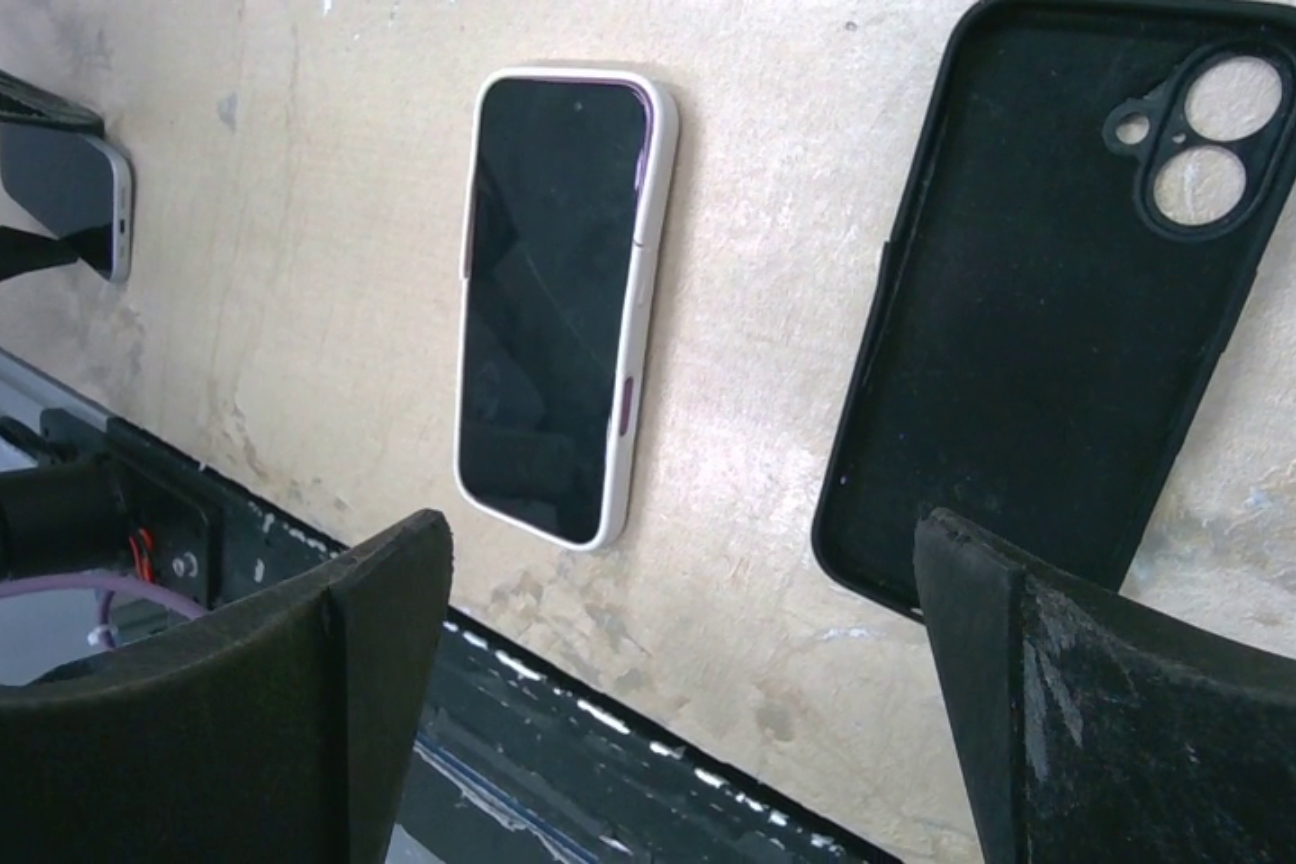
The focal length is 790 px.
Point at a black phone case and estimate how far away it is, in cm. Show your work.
Position in the image: (1055, 301)
Endpoints: (894, 228), (1217, 357)
Size in the image = √((1217 - 894)² + (357 - 228)²) = 348 px
Real size ≈ 7.6 cm
Depth = focal length × real size / size in the image = 790 × 7.6 / 348 = 17.3 cm
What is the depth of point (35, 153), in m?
0.444
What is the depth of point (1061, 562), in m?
0.192
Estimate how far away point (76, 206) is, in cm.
42.8
